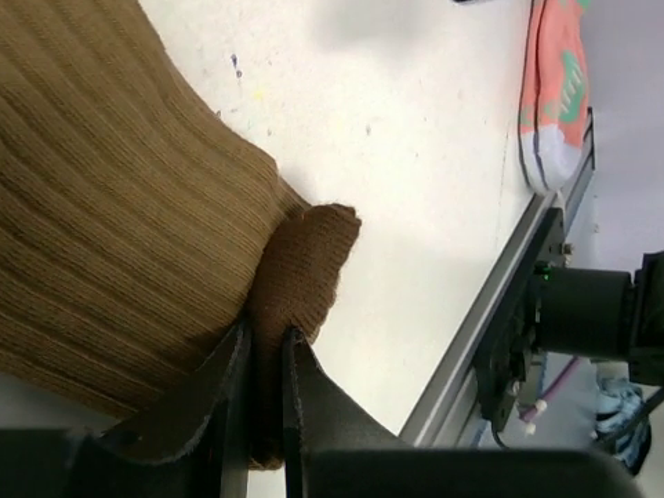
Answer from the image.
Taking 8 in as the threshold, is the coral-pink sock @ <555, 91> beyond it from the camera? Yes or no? yes
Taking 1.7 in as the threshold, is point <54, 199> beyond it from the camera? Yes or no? yes
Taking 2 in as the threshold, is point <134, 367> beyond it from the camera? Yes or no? yes
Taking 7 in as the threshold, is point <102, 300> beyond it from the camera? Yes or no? no
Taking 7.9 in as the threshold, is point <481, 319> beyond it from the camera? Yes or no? yes
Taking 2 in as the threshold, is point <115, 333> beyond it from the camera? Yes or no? yes
